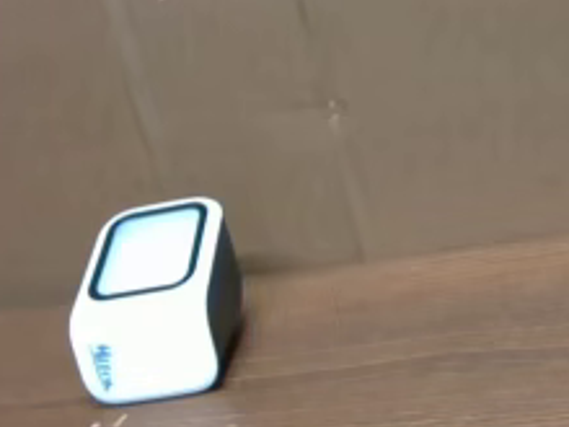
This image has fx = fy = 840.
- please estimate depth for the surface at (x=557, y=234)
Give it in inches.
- 24 in
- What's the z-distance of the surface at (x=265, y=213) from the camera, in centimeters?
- 67 cm
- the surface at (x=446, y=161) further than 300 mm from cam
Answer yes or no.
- yes
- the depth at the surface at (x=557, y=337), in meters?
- 0.47 m
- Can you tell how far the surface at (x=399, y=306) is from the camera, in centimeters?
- 56 cm
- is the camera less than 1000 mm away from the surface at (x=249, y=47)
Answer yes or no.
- yes
